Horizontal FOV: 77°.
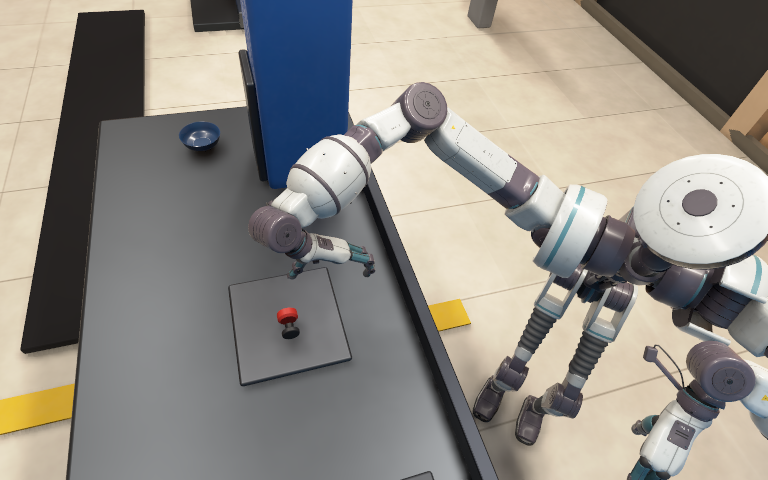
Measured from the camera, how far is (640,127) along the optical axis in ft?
12.12

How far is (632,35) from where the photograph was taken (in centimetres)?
443.5

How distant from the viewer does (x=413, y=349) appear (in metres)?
1.36

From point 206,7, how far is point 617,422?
4.29m

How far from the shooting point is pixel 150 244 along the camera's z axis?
150.4 cm

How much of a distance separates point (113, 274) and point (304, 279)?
56.2 centimetres

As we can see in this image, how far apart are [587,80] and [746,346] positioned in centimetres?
349.5

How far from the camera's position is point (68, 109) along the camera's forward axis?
3.16 metres

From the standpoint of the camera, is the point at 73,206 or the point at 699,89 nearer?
the point at 73,206

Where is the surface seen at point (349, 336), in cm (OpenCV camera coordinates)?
(-9.8, 27.4, 136.5)

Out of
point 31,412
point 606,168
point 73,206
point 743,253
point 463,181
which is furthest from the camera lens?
point 606,168

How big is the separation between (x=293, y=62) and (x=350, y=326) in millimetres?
766

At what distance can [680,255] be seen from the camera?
95.3cm

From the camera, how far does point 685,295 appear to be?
1127mm

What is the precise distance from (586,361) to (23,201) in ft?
9.82

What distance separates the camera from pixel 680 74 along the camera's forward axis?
4062mm

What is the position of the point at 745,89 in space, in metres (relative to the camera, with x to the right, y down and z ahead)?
(2.730, -1.136, 3.631)

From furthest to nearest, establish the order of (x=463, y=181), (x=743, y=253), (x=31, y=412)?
(x=463, y=181), (x=31, y=412), (x=743, y=253)

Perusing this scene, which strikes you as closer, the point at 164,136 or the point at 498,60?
the point at 164,136

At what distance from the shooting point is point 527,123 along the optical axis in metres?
3.60

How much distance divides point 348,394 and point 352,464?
0.17 metres

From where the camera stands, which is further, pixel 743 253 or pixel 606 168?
pixel 606 168

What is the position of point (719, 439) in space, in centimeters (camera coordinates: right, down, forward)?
(153.4, 91.2, 219.8)
